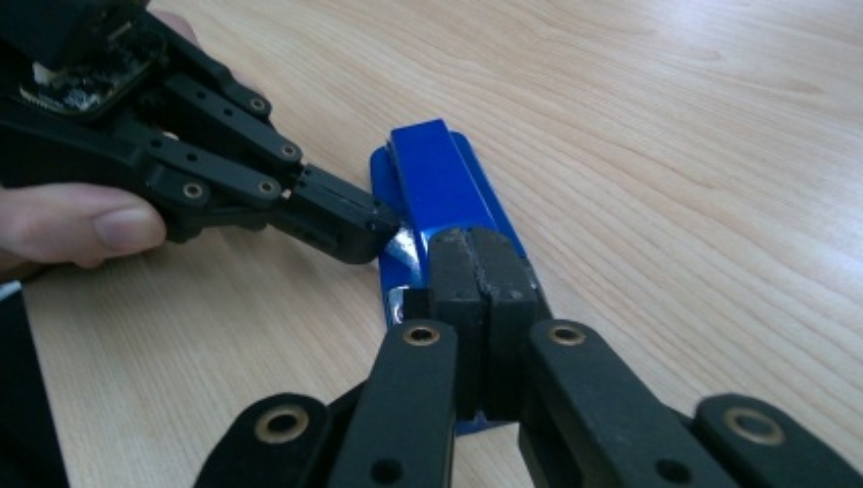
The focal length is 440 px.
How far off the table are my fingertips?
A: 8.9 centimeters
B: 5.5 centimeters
B

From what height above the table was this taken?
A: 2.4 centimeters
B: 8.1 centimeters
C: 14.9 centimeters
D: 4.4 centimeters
C

